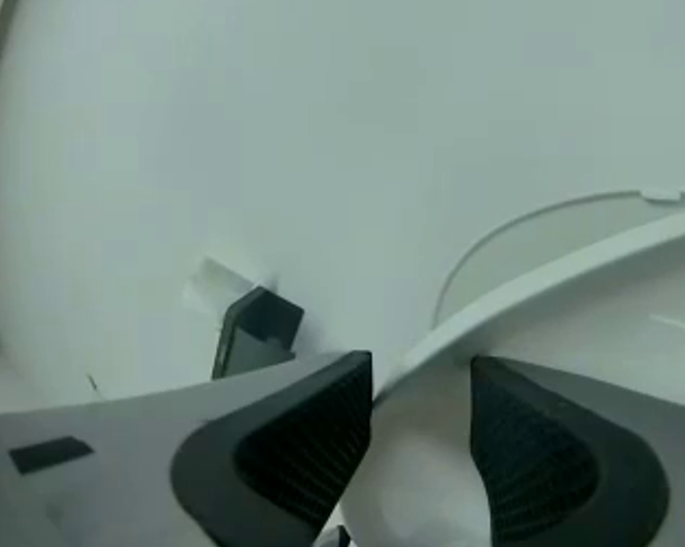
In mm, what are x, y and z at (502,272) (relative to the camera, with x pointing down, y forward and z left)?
(3, 254, -130)

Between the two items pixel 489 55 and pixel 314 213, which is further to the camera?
pixel 314 213

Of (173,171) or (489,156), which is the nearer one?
(489,156)

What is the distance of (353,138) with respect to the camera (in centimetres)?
51.3

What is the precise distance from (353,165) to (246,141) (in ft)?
0.70

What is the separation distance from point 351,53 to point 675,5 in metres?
0.58

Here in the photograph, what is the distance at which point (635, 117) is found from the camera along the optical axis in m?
0.35

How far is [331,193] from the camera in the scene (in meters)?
0.56

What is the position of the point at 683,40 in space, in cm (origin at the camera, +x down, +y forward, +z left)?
(-35.9, 26.7, -54.9)

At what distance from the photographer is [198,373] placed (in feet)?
2.64

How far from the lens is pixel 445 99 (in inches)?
17.50

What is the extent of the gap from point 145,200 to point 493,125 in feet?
2.39

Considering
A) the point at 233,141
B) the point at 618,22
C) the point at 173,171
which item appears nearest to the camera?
the point at 618,22

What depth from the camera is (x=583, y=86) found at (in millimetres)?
364

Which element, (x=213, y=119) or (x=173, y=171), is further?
(x=173, y=171)

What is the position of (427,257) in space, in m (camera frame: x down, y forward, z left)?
(-0.025, 0.535, -0.139)

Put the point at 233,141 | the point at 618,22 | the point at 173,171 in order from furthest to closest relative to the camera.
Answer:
1. the point at 173,171
2. the point at 233,141
3. the point at 618,22

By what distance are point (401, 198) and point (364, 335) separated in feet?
0.86

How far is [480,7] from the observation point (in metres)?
0.38

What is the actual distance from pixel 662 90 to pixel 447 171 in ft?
1.29

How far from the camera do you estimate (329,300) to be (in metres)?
0.62

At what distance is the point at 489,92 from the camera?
0.42 metres

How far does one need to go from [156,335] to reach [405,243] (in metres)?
0.66
